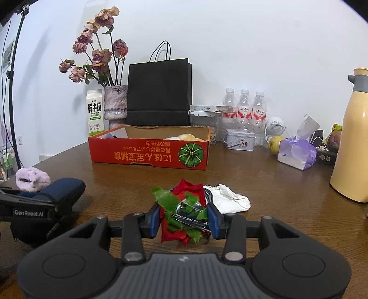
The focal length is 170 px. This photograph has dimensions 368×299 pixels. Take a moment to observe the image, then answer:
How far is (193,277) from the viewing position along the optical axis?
4.6cm

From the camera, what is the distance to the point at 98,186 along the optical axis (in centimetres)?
31.3

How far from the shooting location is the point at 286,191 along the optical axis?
307mm

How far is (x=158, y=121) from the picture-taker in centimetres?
62.9

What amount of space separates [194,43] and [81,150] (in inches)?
25.04

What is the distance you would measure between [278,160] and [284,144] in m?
0.051

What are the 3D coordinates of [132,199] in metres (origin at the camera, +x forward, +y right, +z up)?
(0.277, -0.089, -0.058)

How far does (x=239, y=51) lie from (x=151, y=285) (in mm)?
774

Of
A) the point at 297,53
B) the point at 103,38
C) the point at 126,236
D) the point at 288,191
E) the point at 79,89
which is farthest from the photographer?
the point at 79,89

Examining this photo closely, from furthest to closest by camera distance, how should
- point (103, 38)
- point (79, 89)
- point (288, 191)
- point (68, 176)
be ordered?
point (79, 89)
point (103, 38)
point (68, 176)
point (288, 191)

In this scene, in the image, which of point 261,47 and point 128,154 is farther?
point 261,47

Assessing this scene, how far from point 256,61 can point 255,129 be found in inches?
11.81

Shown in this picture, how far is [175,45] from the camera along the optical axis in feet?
1.999

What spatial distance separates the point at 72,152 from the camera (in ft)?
1.761

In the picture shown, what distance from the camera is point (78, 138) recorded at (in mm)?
871

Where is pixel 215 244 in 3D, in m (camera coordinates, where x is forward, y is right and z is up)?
(0.189, 0.037, -0.094)

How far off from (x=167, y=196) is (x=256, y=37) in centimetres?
76.6

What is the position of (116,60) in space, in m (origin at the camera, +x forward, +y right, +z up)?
(0.536, -0.267, 0.409)

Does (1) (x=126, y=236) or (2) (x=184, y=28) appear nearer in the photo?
(1) (x=126, y=236)

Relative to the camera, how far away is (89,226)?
0.076 meters

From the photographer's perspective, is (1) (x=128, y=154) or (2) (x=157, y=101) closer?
(1) (x=128, y=154)

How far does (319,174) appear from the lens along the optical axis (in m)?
0.390

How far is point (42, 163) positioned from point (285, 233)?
64.0cm
